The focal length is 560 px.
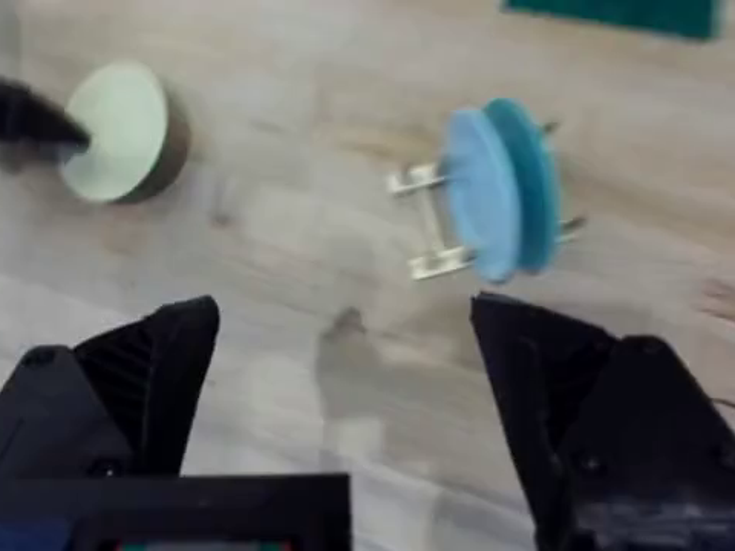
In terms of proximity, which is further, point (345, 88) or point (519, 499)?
point (345, 88)

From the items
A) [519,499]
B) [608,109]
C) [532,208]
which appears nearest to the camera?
[532,208]

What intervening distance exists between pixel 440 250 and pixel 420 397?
11.1 cm

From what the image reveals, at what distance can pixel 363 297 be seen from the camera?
432 mm

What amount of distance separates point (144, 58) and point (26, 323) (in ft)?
0.794

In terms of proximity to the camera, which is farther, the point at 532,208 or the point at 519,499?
the point at 519,499

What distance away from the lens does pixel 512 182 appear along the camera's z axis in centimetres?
31.8

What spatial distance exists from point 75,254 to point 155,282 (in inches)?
2.87

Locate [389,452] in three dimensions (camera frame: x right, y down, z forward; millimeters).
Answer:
(16, 132, 420)

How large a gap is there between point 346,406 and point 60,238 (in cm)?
27.2

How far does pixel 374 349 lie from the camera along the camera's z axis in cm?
42.7

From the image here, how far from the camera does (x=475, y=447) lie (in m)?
0.416

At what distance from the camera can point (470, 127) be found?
0.345 metres

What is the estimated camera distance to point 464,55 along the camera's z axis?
451 millimetres

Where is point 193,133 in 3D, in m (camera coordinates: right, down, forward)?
(-0.144, -0.117, 0.454)

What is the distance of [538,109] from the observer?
44.2 centimetres

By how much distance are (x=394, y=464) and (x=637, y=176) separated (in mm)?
283

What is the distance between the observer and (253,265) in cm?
43.9

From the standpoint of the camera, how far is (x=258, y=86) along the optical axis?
45.7 cm

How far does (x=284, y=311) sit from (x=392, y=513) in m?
0.170

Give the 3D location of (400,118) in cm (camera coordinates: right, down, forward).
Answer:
(2.6, -12.5, 44.7)

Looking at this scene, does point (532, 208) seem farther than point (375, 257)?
No

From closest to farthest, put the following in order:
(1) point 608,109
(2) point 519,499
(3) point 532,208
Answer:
(3) point 532,208 < (2) point 519,499 < (1) point 608,109
